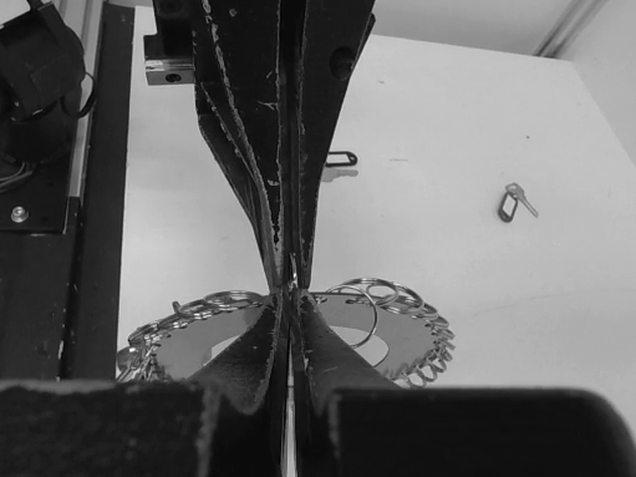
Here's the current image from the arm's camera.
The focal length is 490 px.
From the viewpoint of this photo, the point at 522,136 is 68 cm away.
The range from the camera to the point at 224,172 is 18 cm.
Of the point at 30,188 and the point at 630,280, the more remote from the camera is the point at 630,280.
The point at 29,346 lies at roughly 37 cm from the camera.
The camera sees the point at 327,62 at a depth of 13 cm.
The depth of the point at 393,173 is 58 cm.
